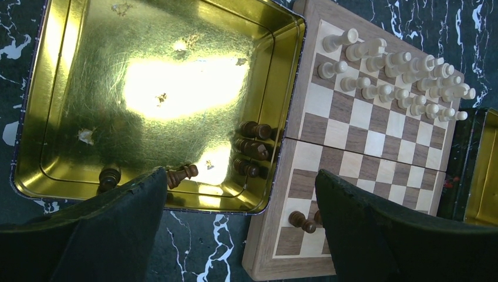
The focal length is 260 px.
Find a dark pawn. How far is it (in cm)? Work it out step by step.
Pixel: (298, 220)
Edges: (289, 215), (315, 228)
Size in pixels = √((315 - 289)² + (228 - 215)²) = 29 px
Real size ≈ 2.7 cm
Distance = focal length × real size / size in pixels = 260 × 2.7 / 29 = 24.2 cm
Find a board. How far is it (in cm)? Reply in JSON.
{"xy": [355, 136], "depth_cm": 28.0}
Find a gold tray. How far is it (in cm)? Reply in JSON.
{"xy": [158, 70], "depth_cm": 20.9}
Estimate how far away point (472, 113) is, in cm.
34.8
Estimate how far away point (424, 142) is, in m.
0.335
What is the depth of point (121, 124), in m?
0.202
